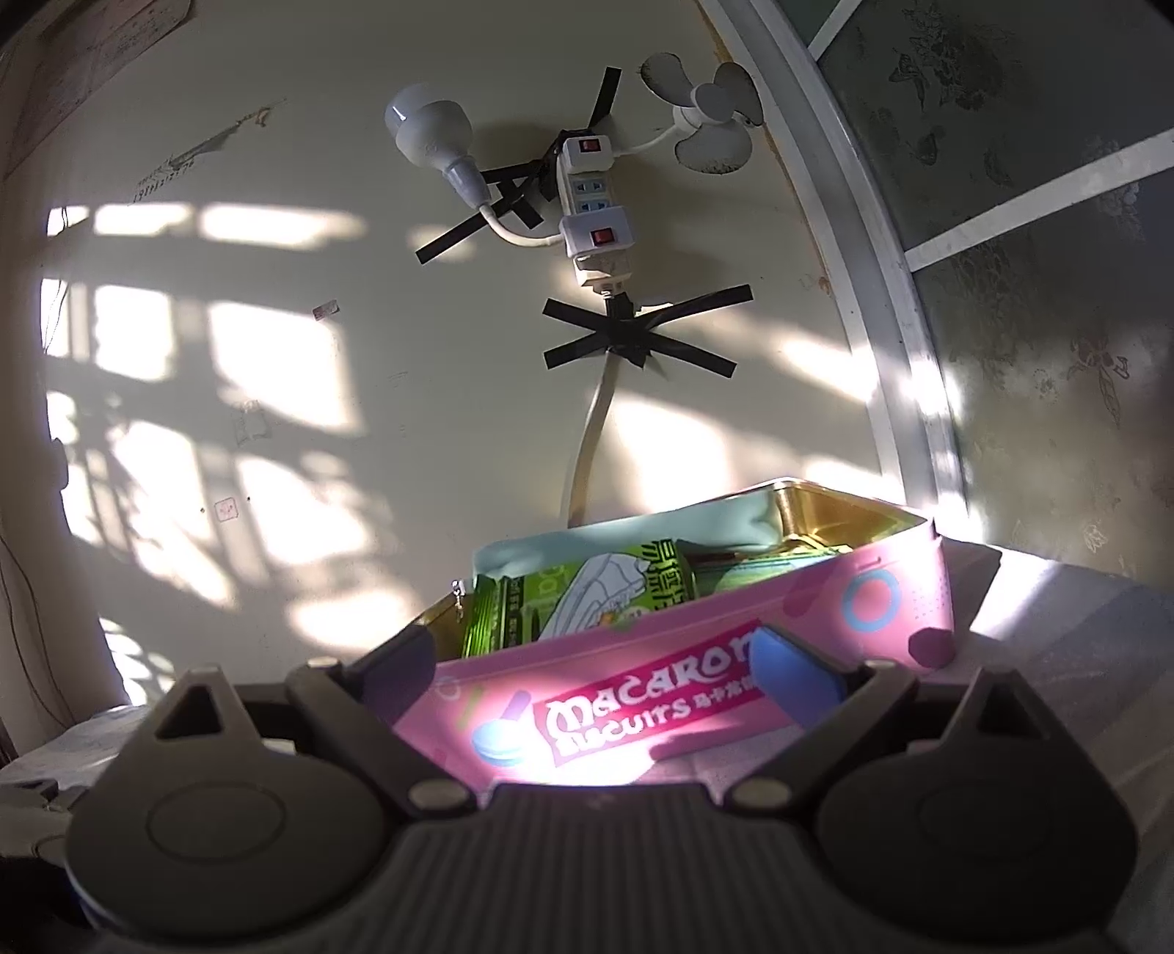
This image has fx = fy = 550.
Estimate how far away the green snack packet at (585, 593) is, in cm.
32.4
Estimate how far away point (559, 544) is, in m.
0.35
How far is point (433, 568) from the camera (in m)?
0.56
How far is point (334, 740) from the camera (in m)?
0.07
